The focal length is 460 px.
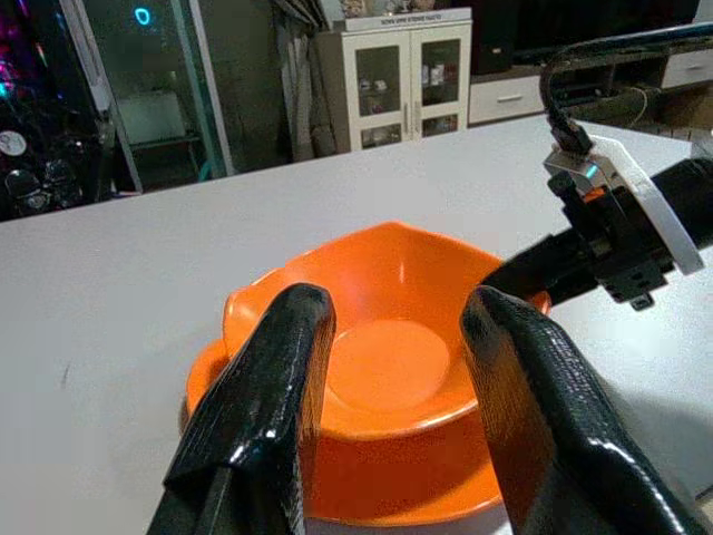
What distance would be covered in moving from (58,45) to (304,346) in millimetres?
1265

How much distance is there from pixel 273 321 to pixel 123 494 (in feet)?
0.74

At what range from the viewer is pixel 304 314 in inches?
3.11

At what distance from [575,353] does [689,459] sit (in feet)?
0.73

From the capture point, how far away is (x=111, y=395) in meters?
0.31

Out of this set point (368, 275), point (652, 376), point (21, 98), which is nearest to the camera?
point (652, 376)

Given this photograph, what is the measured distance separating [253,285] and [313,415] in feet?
0.82

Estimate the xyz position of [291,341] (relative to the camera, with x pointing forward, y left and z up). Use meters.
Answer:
(0.072, 0.011, -0.012)

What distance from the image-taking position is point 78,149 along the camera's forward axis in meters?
0.98

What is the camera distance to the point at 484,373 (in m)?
0.09

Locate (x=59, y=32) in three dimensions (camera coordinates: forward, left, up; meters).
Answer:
(1.007, 0.672, 0.521)

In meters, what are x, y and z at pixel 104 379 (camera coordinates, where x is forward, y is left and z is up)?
(0.321, 0.183, -0.080)

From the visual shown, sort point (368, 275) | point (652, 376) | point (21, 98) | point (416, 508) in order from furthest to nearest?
point (21, 98) → point (368, 275) → point (652, 376) → point (416, 508)

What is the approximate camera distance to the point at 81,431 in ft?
0.92

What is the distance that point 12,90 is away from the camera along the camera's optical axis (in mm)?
968

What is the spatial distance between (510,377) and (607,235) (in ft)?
0.58

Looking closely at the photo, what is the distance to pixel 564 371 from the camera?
0.216 ft

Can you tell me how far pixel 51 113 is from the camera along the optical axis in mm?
990

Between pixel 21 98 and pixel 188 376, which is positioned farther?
pixel 21 98

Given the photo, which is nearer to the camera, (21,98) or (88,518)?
(88,518)

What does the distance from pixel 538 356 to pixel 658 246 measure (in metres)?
0.18

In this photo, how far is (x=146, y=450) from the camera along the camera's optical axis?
263mm
